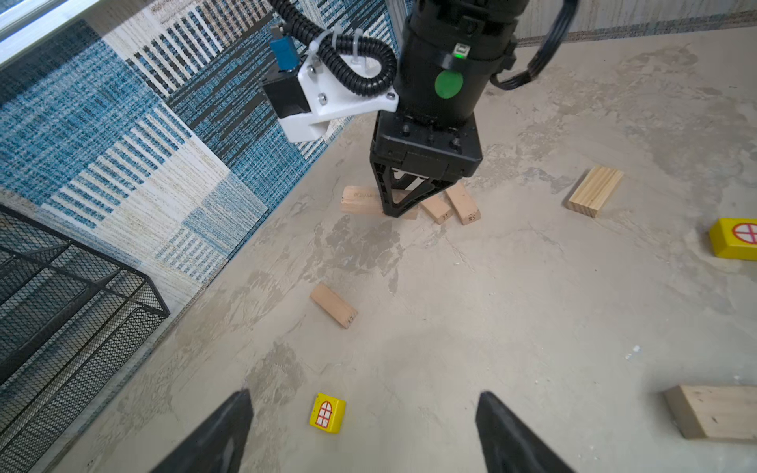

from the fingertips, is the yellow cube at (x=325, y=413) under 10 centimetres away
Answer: No
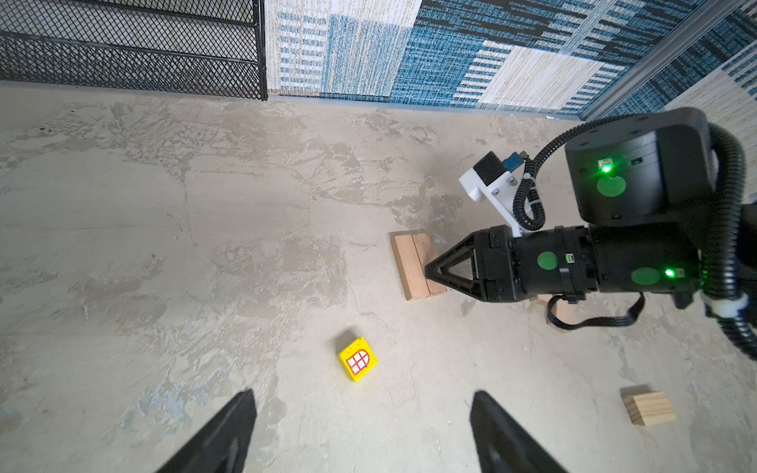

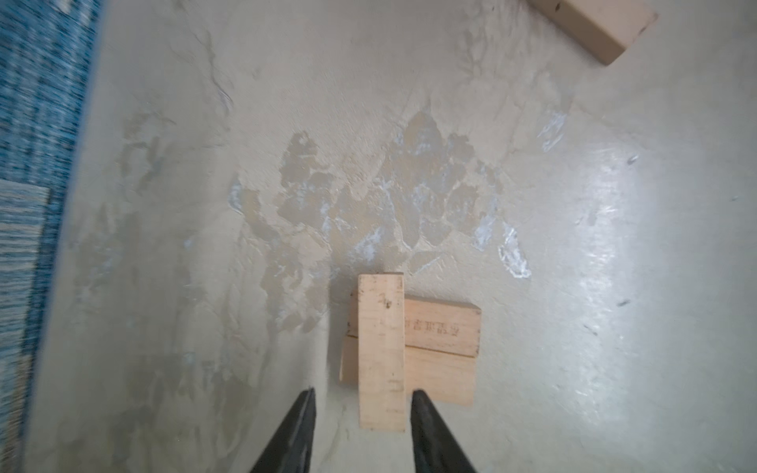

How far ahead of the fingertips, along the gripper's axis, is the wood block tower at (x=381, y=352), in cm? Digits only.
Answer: 3.7
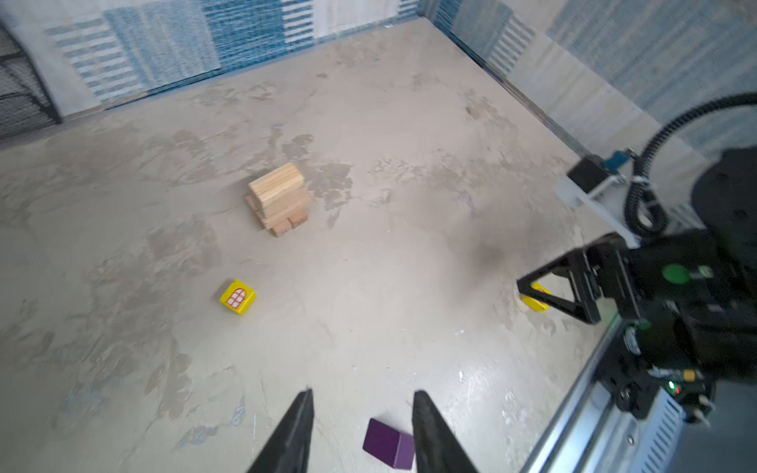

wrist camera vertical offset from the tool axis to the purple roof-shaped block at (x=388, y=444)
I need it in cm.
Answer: down: 22.9
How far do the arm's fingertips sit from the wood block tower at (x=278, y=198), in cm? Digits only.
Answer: 27.5
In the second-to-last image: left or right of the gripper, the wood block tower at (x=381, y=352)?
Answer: right
